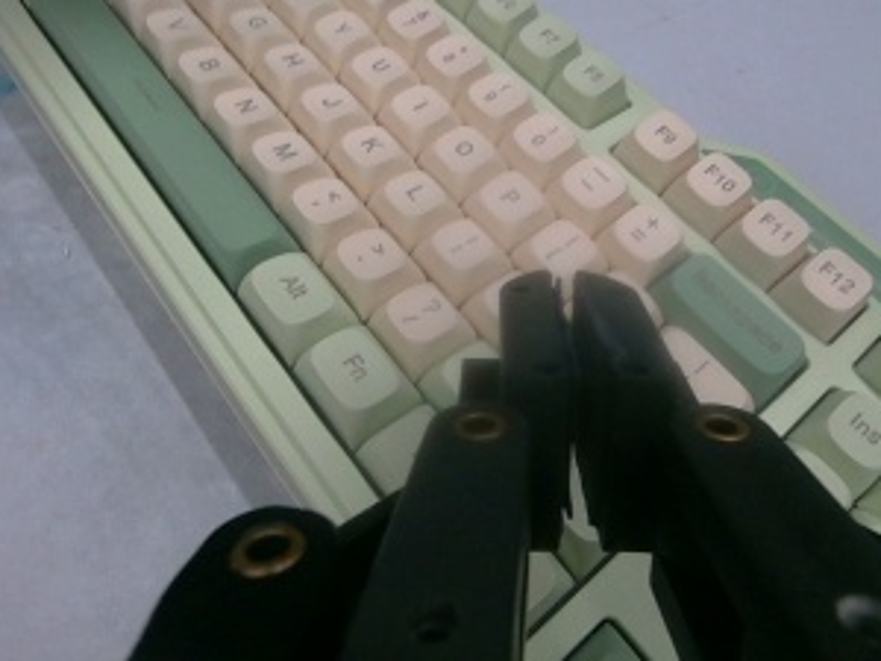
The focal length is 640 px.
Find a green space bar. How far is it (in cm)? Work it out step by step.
Position in the image: (239, 236)
Opposite edges: (127, 143), (184, 101)
Apparent size = sqrt((184 - 127)^2 + (143 - 101)^2) = 71 px
True size ≈ 1.7 cm
Distance = focal length * true size / apparent size = 640 * 1.7 / 71 = 15.3 cm
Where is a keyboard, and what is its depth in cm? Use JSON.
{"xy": [356, 139], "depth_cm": 16.2}
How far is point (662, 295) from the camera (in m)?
0.150
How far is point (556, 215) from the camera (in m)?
0.162
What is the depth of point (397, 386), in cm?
12.9
